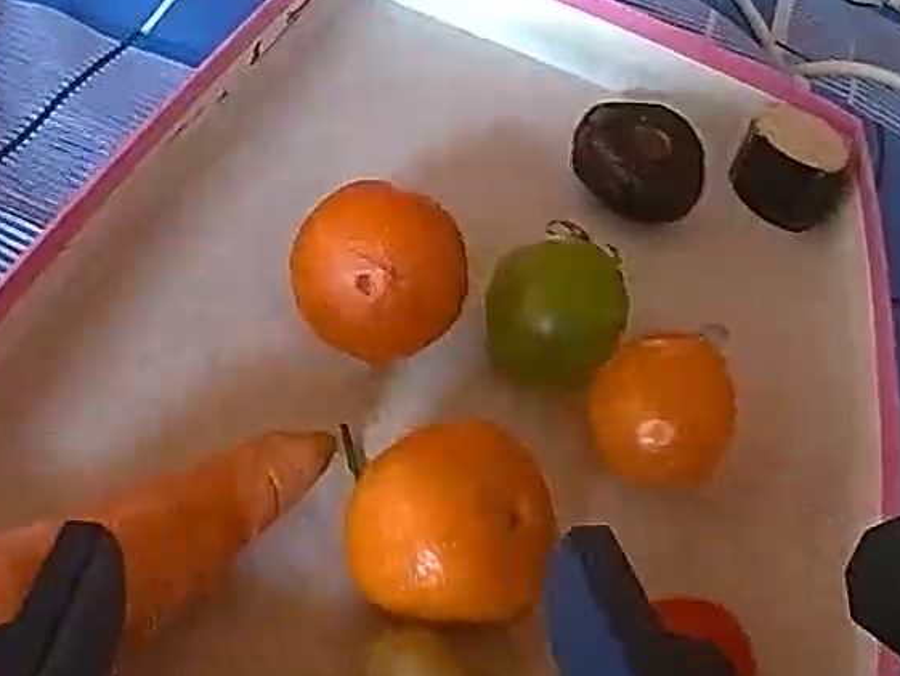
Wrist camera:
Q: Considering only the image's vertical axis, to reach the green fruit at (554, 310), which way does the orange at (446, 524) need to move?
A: Up.
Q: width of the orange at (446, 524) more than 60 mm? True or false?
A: False.
